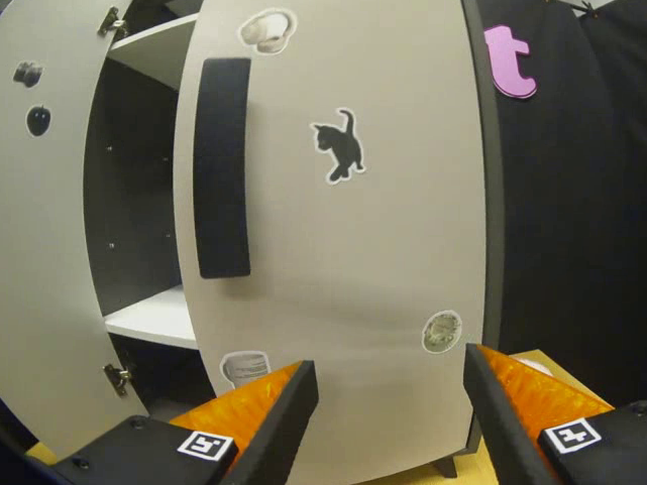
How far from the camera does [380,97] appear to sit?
0.826 ft

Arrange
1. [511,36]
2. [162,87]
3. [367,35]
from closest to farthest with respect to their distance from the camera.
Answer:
[367,35]
[162,87]
[511,36]

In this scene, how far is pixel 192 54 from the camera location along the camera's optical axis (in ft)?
0.72

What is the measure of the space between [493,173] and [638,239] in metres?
0.89

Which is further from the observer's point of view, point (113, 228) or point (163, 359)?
point (163, 359)

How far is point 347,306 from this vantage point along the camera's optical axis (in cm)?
27.6

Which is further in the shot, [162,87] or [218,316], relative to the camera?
[162,87]

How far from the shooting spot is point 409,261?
10.84 inches

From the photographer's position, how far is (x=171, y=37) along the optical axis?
35.7 cm

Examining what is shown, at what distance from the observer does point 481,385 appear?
10.8 centimetres

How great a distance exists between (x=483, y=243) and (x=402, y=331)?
12.2cm

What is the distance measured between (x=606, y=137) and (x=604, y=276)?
51.1cm

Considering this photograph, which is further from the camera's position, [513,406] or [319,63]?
[319,63]

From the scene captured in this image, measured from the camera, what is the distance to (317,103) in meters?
0.25

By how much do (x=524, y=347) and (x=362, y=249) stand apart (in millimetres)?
827

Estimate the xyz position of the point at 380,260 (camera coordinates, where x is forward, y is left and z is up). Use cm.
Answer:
(27.3, -4.8, -1.8)

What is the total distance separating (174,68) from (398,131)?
0.48m

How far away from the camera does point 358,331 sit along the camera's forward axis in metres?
0.28

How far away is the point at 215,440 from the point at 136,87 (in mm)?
617

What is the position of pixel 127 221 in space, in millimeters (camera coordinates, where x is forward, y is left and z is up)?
(485, 346, 33)

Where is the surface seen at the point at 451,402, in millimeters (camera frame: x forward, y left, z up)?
(306, -136, -214)

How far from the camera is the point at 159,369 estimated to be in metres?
0.54

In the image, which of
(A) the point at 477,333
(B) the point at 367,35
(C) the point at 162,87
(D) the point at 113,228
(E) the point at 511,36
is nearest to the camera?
(B) the point at 367,35
